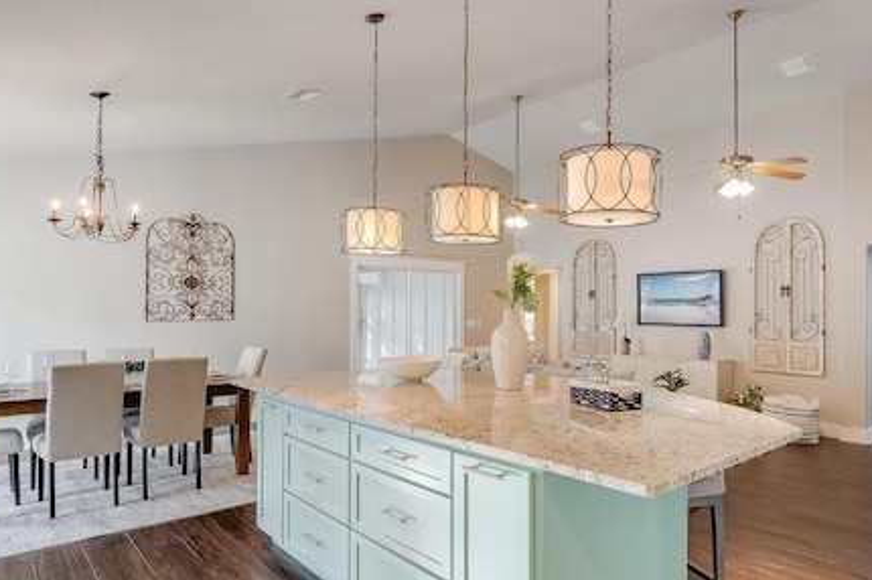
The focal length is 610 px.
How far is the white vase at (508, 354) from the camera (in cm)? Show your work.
Endpoints: (510, 307), (510, 391)
Real size ~ 40.0 cm
Apparent size = 391 - 307 = 84 px
Distance from the camera = focal length * real size / apparent size = 610 * 40.0 / 84 = 290.5 cm
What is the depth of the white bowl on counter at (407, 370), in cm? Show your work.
Endpoints: (379, 365), (440, 367)
Real size ~ 32.0 cm
Apparent size = sqrt((440 - 379)**2 + (367 - 365)**2) = 61 px
Distance from the camera = focal length * real size / apparent size = 610 * 32.0 / 61 = 320.0 cm
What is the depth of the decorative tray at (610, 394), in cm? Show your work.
Endpoints: (568, 395), (643, 397)
Real size ~ 29.6 cm
Apparent size = sqrt((643 - 568)**2 + (397 - 395)**2) = 75 px
Distance from the camera = focal length * real size / apparent size = 610 * 29.6 / 75 = 240.7 cm
